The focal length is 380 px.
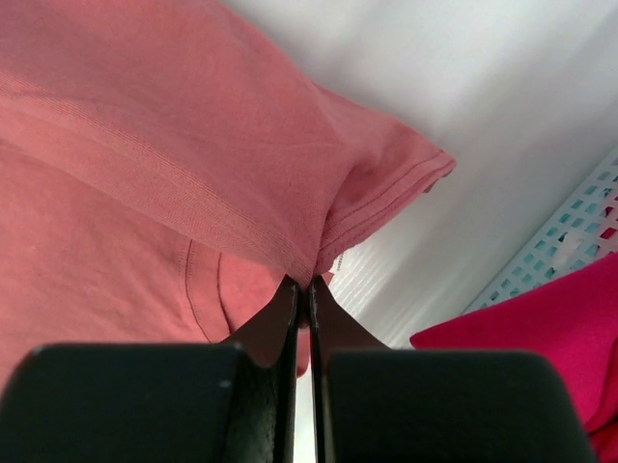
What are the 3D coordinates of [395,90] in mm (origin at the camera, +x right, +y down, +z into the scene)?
(48, -80, 213)

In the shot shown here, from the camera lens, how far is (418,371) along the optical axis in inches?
1.25

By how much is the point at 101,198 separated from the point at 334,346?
196mm

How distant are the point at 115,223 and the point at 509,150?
0.244 metres

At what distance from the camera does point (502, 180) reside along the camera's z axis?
0.781ft

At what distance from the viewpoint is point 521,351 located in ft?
0.112

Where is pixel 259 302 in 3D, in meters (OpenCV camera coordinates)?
(-0.034, 0.047, 0.252)

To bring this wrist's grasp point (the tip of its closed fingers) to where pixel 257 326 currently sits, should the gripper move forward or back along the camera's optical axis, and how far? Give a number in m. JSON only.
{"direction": "back", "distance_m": 0.060}

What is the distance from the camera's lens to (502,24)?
0.674ft

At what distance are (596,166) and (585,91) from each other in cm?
4.9

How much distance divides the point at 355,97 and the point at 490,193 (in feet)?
0.350

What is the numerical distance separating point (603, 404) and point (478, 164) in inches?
5.66

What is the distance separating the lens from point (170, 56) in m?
0.184

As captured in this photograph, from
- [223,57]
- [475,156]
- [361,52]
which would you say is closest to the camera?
[223,57]

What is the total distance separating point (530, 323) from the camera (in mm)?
135

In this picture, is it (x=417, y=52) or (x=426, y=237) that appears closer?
(x=417, y=52)

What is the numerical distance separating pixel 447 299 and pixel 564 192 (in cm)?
10.3

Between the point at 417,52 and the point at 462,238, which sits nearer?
the point at 417,52

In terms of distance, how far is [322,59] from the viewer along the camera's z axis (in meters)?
0.204

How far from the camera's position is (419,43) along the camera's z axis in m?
0.206

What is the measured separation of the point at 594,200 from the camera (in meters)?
0.213

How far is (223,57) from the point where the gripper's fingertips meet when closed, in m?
0.116

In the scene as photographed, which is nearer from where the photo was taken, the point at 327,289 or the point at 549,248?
the point at 327,289

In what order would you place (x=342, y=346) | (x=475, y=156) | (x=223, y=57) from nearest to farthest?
1. (x=342, y=346)
2. (x=223, y=57)
3. (x=475, y=156)

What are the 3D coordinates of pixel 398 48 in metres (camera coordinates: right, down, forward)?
(0.048, -0.100, 0.205)

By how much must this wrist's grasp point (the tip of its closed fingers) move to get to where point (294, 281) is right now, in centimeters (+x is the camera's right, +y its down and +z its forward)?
(-0.3, -0.1, -2.0)

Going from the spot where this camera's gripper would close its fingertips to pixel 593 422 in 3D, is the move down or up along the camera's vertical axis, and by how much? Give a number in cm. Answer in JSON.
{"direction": "down", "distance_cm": 5.1}
